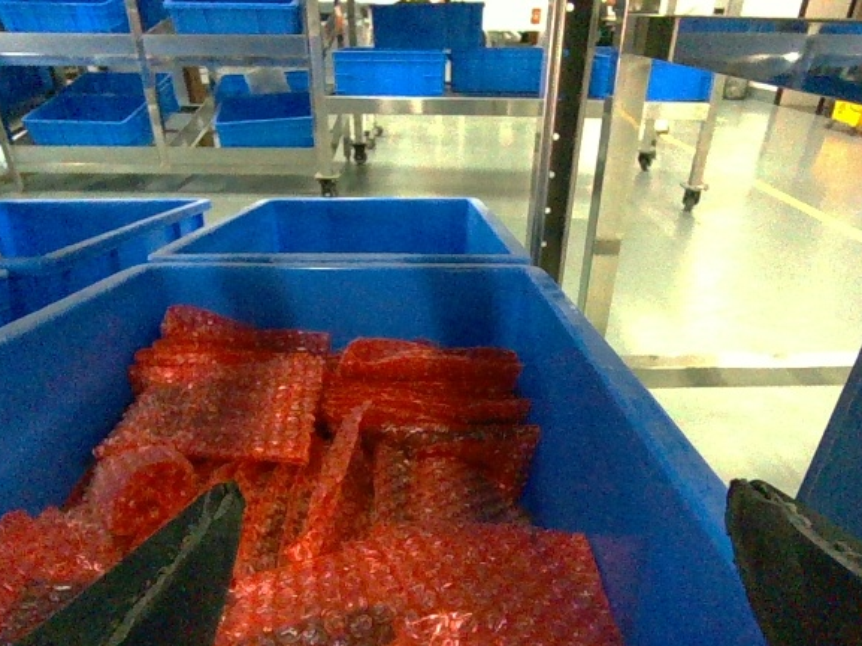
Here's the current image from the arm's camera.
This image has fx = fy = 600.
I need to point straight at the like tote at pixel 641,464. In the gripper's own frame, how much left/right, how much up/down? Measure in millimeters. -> right 72 millimeters, down 76 millimeters
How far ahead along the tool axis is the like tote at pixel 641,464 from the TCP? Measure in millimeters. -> 108 millimeters
